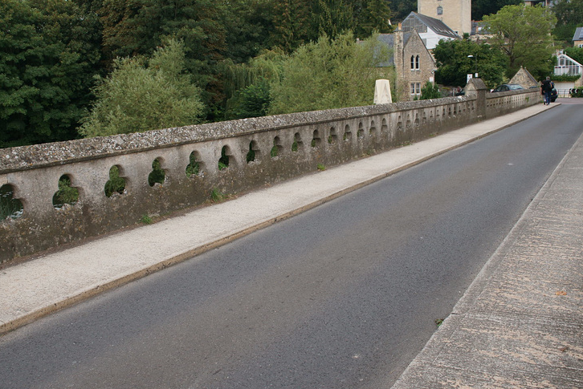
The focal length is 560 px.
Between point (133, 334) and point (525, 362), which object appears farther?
point (133, 334)

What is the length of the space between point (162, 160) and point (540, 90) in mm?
51294

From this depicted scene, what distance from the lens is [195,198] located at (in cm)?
989

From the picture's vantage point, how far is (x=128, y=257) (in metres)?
7.17

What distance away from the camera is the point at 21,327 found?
5.32 m

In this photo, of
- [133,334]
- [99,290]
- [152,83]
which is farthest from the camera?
[152,83]

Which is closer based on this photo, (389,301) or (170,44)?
(389,301)

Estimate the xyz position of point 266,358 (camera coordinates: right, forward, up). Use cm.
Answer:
(-21, 457, -134)

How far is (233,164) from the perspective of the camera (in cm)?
1082

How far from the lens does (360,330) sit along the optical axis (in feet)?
16.5

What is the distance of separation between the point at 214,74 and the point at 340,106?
22014 millimetres

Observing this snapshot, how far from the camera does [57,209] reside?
7646 mm

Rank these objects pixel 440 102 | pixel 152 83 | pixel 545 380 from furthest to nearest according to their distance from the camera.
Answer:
pixel 152 83, pixel 440 102, pixel 545 380

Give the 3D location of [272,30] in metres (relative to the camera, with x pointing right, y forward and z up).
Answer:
(-2.26, 66.97, 19.65)

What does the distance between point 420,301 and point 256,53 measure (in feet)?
203

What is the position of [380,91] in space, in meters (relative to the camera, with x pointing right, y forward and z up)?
(2.96, 18.65, 3.43)

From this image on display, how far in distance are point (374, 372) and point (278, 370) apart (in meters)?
0.75

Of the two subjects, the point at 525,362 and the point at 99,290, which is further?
the point at 99,290

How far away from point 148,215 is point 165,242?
4.40ft

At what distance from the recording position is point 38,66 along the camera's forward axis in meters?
44.3

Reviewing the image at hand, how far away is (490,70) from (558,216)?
65915 mm

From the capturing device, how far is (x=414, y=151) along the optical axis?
1705 centimetres

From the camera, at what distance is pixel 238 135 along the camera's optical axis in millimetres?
10617
